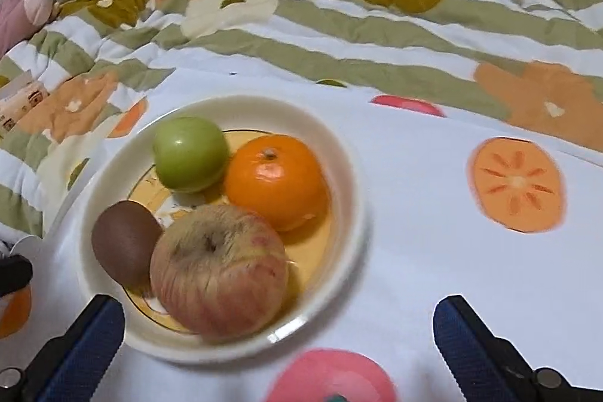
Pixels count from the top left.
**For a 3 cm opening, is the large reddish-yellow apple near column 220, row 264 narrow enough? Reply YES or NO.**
NO

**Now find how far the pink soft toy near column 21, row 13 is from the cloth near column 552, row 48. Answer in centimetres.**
122.3 cm

